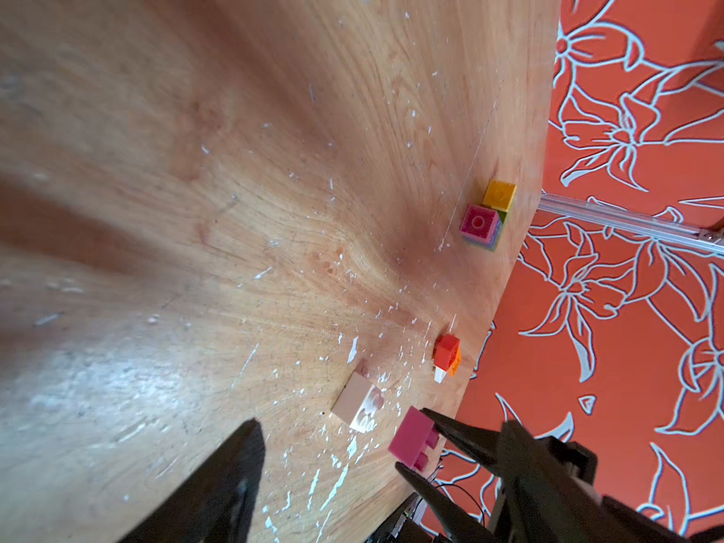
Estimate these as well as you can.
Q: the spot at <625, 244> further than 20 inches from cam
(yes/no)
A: yes
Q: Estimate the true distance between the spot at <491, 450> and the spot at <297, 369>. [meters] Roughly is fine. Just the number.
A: 0.13
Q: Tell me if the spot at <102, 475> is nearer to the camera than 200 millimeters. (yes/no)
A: yes
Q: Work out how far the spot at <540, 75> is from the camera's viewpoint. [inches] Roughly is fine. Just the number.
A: 16
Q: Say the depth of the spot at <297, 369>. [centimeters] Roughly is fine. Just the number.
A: 18
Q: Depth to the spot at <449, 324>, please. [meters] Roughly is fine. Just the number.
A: 0.43
